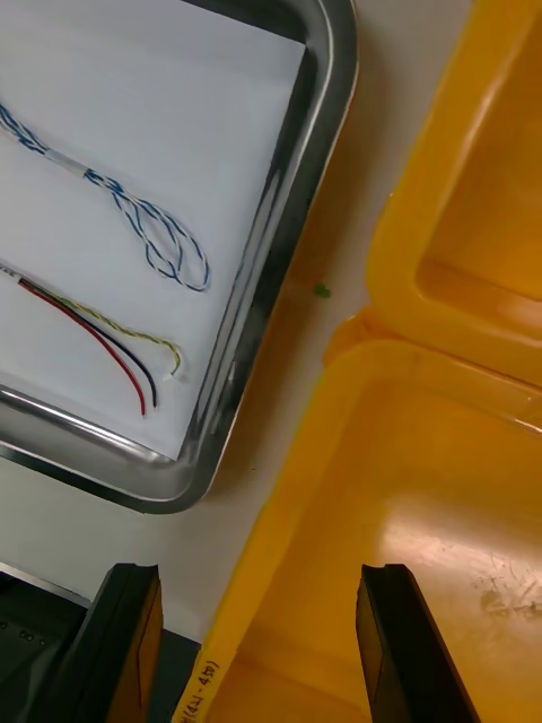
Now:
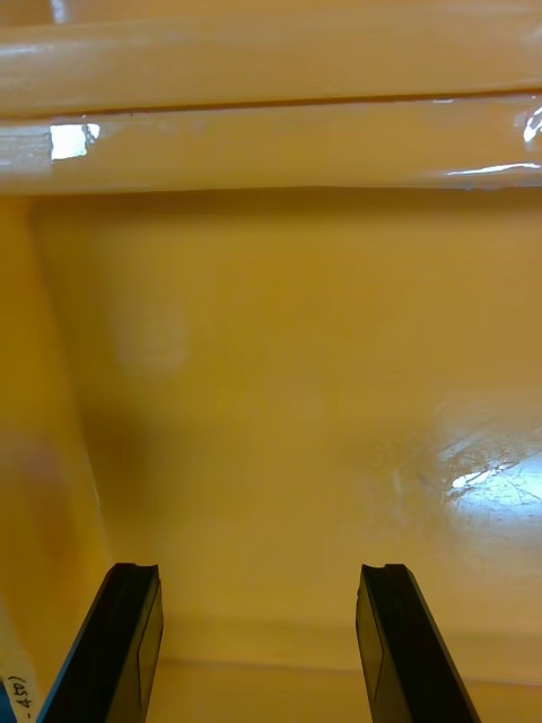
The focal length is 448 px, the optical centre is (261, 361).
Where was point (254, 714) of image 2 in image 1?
out of view
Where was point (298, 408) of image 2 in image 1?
[471, 530]
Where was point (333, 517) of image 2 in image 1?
[448, 609]
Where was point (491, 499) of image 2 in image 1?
out of view
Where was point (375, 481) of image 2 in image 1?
[495, 596]
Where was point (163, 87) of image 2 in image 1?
out of view
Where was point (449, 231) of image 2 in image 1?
out of view
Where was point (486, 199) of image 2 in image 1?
out of view
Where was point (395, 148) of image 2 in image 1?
out of view
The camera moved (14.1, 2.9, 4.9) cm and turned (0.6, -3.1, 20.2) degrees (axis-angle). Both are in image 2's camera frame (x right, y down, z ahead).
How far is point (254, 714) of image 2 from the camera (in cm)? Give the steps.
Same point in image 1: out of view, so can't triangulate
Estimated depth ≈ 24.4 cm
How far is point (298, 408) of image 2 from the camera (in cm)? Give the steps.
Same point in image 1: (471, 530)
Lens distortion: small
Without the rotation = (471, 530) rotated by (-0.6, 3.1, -20.2) degrees = (550, 450)
Parallax in x = 550 − 298 = 252 px
Pixels from centre = 550 − 261 = 289 px
Depth = (focal length × move right − pixels from centre × move ahead) / parallax = (448 × 14.1 − 289 × 4.9) / 252 = (6316.8 − 1416.1) / 252 = 4900.7 / 252 = 19.4 cm
